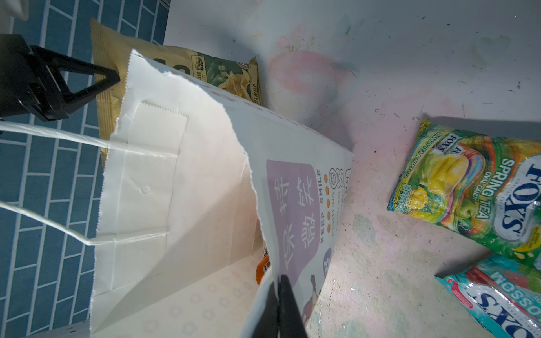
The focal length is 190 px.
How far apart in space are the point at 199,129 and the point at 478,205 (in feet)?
1.074

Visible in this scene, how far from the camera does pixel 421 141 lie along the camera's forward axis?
0.262m

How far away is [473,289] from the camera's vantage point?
232 millimetres

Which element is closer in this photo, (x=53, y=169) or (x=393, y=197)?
(x=393, y=197)

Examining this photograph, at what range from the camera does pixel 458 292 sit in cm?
24.5

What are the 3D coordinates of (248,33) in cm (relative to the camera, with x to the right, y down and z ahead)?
(-5.9, -30.3, 42.9)

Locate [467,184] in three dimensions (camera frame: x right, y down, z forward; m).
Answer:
(0.235, 0.008, 0.231)

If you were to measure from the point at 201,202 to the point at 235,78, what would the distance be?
225mm

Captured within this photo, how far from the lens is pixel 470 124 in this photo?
262 millimetres

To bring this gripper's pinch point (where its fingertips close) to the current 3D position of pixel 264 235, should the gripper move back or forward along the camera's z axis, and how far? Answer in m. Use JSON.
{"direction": "back", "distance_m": 0.018}

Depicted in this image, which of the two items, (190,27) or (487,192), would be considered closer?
(487,192)

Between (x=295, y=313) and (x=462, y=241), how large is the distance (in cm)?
31.8

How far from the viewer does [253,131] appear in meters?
0.084

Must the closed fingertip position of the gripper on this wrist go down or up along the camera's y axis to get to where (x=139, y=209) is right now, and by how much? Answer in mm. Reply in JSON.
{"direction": "up", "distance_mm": 23}

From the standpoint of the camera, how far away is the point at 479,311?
0.766 feet

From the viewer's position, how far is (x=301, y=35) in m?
0.374

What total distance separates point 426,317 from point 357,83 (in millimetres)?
354

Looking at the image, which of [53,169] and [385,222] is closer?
[385,222]

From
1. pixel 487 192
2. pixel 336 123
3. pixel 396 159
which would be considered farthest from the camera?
pixel 336 123

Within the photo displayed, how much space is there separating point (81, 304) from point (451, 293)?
0.914 m

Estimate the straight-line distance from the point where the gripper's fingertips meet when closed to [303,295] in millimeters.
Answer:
18

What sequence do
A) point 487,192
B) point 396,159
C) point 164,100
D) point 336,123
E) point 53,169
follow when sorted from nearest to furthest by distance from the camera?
point 164,100
point 487,192
point 396,159
point 336,123
point 53,169

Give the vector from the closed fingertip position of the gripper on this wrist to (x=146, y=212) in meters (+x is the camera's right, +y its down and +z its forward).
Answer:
(-0.118, -0.019, 0.082)

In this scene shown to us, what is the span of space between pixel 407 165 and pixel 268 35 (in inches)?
14.19

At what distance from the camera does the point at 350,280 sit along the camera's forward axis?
12.65 inches

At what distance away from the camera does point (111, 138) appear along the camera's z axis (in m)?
0.146

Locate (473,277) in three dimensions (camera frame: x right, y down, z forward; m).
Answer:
(0.246, 0.116, 0.234)
